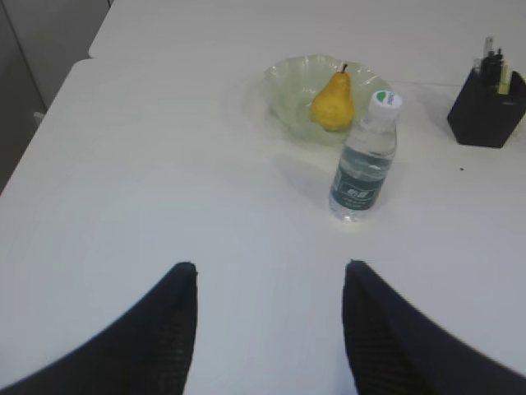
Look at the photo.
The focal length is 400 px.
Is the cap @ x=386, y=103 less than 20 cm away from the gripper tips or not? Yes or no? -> no
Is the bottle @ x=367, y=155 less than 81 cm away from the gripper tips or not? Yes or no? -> yes
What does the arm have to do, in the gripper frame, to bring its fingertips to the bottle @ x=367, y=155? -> right by 10.9 cm; down by 5.6 cm; forward by 32.2 cm
